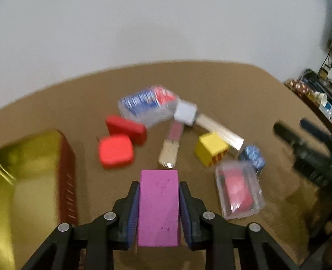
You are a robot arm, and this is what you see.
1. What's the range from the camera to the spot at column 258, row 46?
Its depth is about 49.4 centimetres.
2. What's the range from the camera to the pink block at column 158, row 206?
Its depth is about 9.4 centimetres.
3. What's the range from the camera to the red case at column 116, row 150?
Its depth is about 20.5 centimetres.
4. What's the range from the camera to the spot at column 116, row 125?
Its depth is about 22.1 centimetres.
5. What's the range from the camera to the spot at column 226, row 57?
Its depth is about 51.4 centimetres.
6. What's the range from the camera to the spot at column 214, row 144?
Its depth is about 20.8 centimetres.
